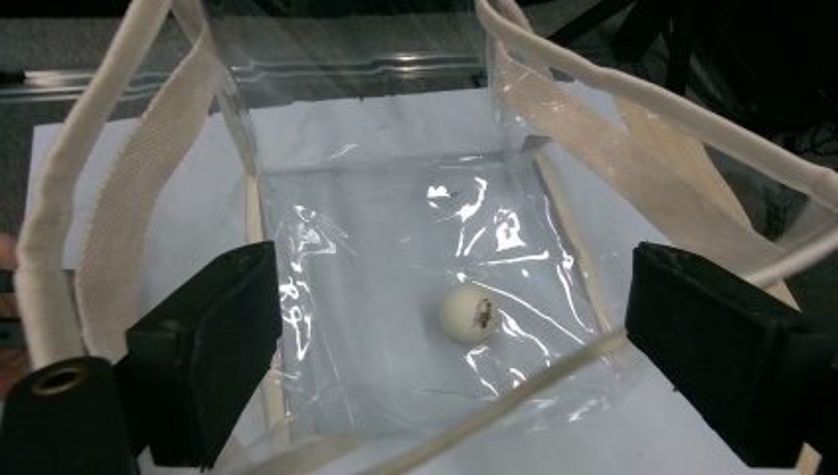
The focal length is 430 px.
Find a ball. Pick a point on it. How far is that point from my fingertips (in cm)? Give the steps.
Where the fingertips would meet: pixel (452, 262), depth ≈ 11.2 cm
Ball: pixel (469, 315), depth ≈ 30.9 cm
Ahead = object depth − fingertip depth = 30.9 − 11.2 = 19.7 cm
Right of the fingertips ≈ 2.8 cm
Down from the fingertips ≈ 5.0 cm
Total distance = √(ahead² + right² + down²) = √(19.7² + 2.8² + 5.0²) = 20.5 cm
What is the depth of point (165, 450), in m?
0.06
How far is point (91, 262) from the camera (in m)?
0.15
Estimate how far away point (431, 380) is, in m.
0.29
